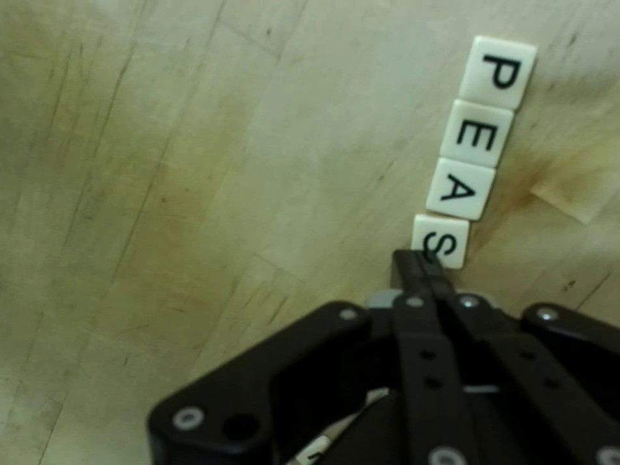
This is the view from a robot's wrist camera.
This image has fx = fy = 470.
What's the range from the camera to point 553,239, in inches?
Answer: 6.4 inches
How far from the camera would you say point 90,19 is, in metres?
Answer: 0.161 metres
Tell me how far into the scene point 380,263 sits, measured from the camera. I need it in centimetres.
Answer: 17.7 centimetres
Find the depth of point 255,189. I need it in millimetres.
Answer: 175 millimetres
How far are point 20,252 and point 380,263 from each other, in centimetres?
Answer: 15.3 centimetres
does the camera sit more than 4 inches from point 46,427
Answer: Yes
